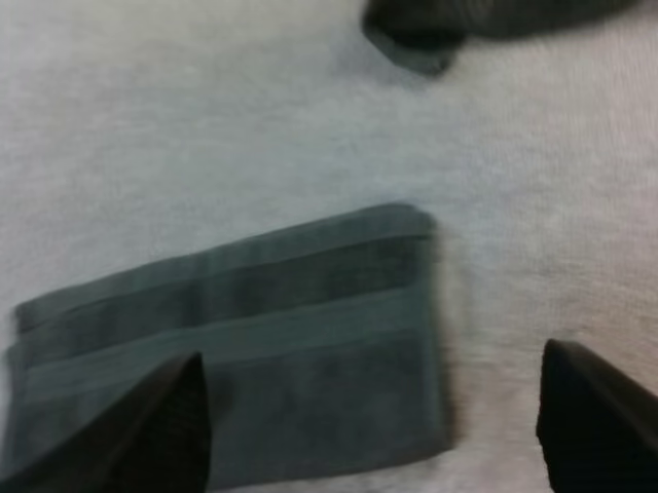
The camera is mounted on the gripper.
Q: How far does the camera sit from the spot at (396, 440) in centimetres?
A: ~32.0 centimeters
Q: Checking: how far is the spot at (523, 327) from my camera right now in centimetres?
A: ~31.6 centimeters
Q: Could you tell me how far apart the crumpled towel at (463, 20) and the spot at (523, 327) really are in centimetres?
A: ~17.3 centimeters
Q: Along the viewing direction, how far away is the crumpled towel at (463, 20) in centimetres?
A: ~35.2 centimeters
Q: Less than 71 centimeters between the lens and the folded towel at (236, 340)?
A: yes
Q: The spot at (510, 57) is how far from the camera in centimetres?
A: ~36.2 centimeters
